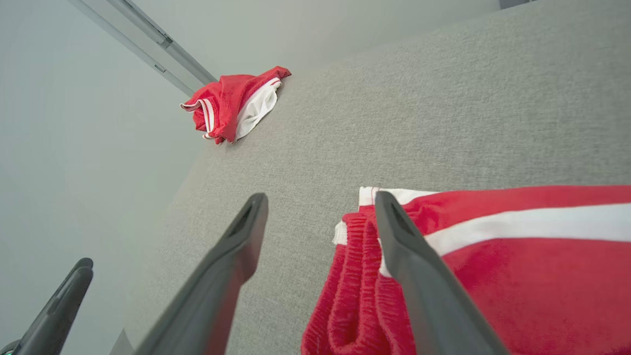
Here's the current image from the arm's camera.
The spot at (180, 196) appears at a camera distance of 19 inches.
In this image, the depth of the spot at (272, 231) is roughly 11 inches.
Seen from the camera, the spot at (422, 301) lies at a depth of 3 inches.
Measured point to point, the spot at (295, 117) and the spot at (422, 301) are 13 inches apart.
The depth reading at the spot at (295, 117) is 15 inches.
